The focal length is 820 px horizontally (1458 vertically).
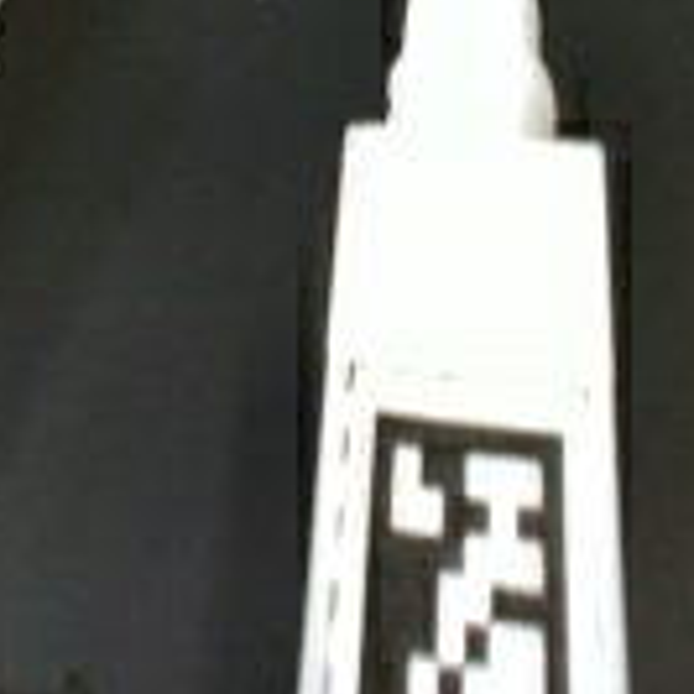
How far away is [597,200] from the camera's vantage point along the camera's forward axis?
0.305 ft

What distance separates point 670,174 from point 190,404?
79mm

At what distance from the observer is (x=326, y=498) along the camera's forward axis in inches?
3.30

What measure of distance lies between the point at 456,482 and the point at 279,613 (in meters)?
0.038

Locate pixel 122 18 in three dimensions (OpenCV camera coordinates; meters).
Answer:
(-0.040, -0.033, 0.149)

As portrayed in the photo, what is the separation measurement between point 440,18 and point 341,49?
1.38 inches

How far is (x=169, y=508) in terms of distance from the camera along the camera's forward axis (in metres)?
0.118

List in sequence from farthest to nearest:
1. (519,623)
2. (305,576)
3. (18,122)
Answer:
(18,122) → (305,576) → (519,623)

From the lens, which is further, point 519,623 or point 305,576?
point 305,576

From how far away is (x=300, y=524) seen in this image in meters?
0.116

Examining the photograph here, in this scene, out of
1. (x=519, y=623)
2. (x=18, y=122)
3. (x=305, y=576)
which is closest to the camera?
(x=519, y=623)

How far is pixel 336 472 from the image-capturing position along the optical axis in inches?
3.32

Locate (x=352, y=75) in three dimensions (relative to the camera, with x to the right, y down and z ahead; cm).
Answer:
(0.1, -2.6, 14.2)

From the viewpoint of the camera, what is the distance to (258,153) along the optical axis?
0.452 ft

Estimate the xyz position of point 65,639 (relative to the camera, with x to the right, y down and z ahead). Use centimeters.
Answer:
(-3.7, 2.2, 11.3)

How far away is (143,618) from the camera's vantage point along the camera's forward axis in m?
0.113

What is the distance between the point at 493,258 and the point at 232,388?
1.86 inches

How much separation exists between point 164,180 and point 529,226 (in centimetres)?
6.8

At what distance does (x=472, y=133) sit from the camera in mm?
98

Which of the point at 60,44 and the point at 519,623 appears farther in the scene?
the point at 60,44

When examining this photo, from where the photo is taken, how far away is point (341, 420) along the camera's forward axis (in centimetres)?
8.6

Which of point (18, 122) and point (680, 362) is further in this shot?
point (18, 122)

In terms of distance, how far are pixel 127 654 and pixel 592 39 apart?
0.311 ft
